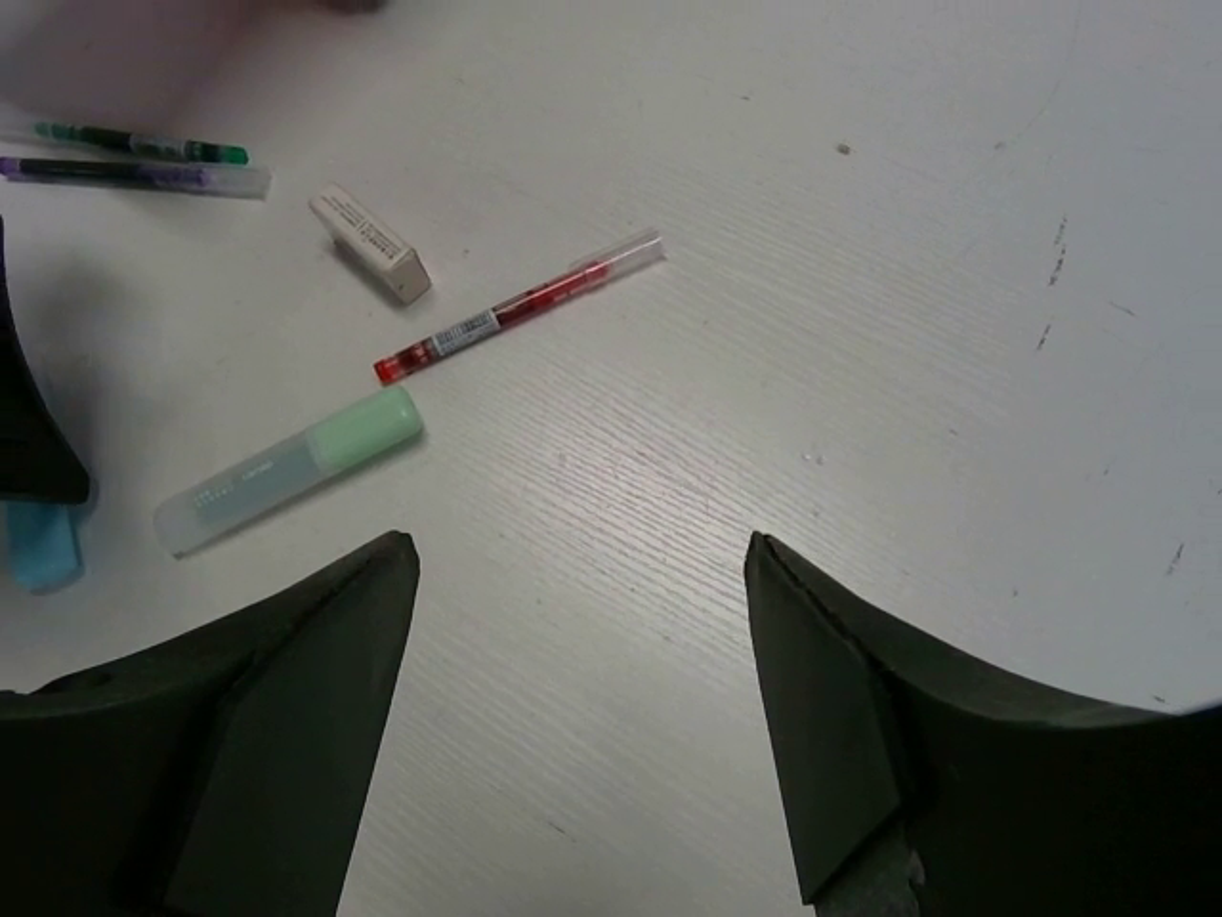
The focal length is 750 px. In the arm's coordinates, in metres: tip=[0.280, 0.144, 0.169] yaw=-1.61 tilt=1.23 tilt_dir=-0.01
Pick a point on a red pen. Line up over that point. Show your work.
Red pen: pixel (634, 253)
Where the gripper would land: (619, 641)
Gap right in the image ~ 0.006 m
Gap up in the image ~ 0.172 m
Image right, in the arm's axes = (cos(yaw), sin(yaw)) = (cos(-1.61), sin(-1.61)) = (-0.039, -0.999)
Image up, in the arm's axes = (-sin(yaw), cos(yaw)) = (0.999, -0.039)
Move = gap right * image right + gap up * image up = 0.006 * (-0.039, -0.999) + 0.172 * (0.999, -0.039) = (0.172, -0.013) m
New position = tip + move = (0.280, 0.144) + (0.172, -0.013) = (0.452, 0.131) m
Distance to move = sqrt(0.172**2 + (-0.013)**2) = 0.172 m
Lined up to begin with (within 0.02 m)? 0.172 >= 0.02, so no
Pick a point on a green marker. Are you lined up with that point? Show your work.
Green marker: pixel (239, 495)
Where the gripper would land: (619, 641)
Gap right in the image ~ -0.157 m
Gap up in the image ~ 0.057 m
Image right, in the arm's axes = (cos(yaw), sin(yaw)) = (cos(-1.61), sin(-1.61)) = (-0.039, -0.999)
Image up, in the arm's axes = (-sin(yaw), cos(yaw)) = (0.999, -0.039)
Move = gap right * image right + gap up * image up = -0.157 * (-0.039, -0.999) + 0.057 * (0.999, -0.039) = (0.063, 0.155) m
New position = tip + move = (0.280, 0.144) + (0.063, 0.155) = (0.343, 0.299) m
Distance to move = sqrt(0.063**2 + 0.155**2) = 0.167 m
Lined up (within 0.02 m)? 0.167 >= 0.02, so no
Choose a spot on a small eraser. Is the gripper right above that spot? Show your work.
Small eraser: pixel (354, 228)
Where the gripper would land: (619, 641)
Gap right in the image ~ -0.115 m
Gap up in the image ~ 0.172 m
Image right, in the arm's axes = (cos(yaw), sin(yaw)) = (cos(-1.61), sin(-1.61)) = (-0.039, -0.999)
Image up, in the arm's axes = (-sin(yaw), cos(yaw)) = (0.999, -0.039)
Move = gap right * image right + gap up * image up = -0.115 * (-0.039, -0.999) + 0.172 * (0.999, -0.039) = (0.176, 0.108) m
New position = tip + move = (0.280, 0.144) + (0.176, 0.108) = (0.456, 0.252) m
Distance to move = sqrt(0.176**2 + 0.108**2) = 0.206 m
Lined up (within 0.02 m)? 0.206 >= 0.02, so no
